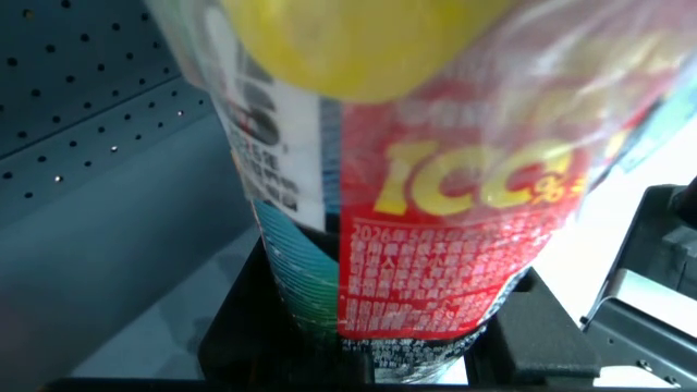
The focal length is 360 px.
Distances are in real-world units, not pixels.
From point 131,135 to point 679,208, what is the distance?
2.042ft

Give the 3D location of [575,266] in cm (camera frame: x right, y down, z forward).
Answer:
(27.7, 8.0, 42.9)

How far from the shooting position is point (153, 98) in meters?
0.34

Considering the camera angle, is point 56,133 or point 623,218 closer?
point 56,133

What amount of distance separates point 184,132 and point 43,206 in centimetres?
13.5

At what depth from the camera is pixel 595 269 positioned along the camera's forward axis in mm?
429

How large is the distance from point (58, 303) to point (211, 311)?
106 millimetres

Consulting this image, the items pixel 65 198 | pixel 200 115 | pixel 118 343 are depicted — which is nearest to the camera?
pixel 118 343

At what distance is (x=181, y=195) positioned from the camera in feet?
1.03

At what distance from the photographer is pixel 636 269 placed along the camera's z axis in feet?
1.32

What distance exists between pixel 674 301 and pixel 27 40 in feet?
2.02

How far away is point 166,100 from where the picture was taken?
1.146ft

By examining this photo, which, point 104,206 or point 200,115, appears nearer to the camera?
point 104,206

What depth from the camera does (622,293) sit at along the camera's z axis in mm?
379

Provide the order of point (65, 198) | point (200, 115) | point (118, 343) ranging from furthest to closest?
point (200, 115) → point (65, 198) → point (118, 343)

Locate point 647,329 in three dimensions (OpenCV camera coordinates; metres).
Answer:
(0.304, 0.131, 0.357)

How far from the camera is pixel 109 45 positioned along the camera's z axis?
28.6 centimetres

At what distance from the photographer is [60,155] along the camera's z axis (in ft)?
0.97

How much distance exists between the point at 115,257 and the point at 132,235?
2.1 centimetres

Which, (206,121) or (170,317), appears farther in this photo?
(206,121)

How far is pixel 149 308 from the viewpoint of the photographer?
25.3 centimetres

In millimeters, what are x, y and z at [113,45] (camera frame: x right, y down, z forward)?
(-191, -127, 288)

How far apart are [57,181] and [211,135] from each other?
137 mm
